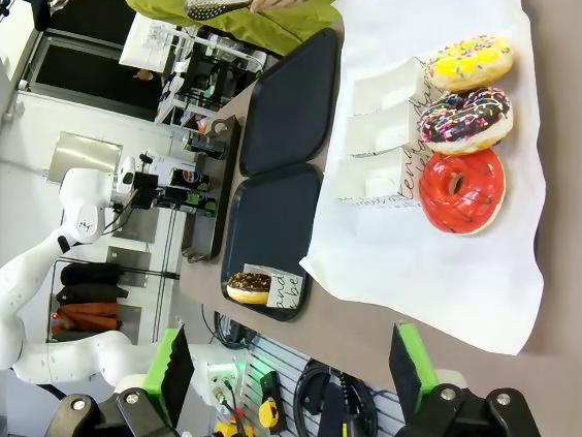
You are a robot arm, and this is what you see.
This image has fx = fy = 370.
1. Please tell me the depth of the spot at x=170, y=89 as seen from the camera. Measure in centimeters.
257.3 centimeters
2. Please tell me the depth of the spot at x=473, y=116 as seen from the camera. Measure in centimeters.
28.8 centimeters
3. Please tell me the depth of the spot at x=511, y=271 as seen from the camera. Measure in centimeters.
28.4 centimeters
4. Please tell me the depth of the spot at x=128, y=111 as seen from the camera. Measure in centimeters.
353.9 centimeters
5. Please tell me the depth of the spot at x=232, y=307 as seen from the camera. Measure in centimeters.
77.6 centimeters
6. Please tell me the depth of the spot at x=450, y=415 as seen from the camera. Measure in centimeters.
9.2 centimeters
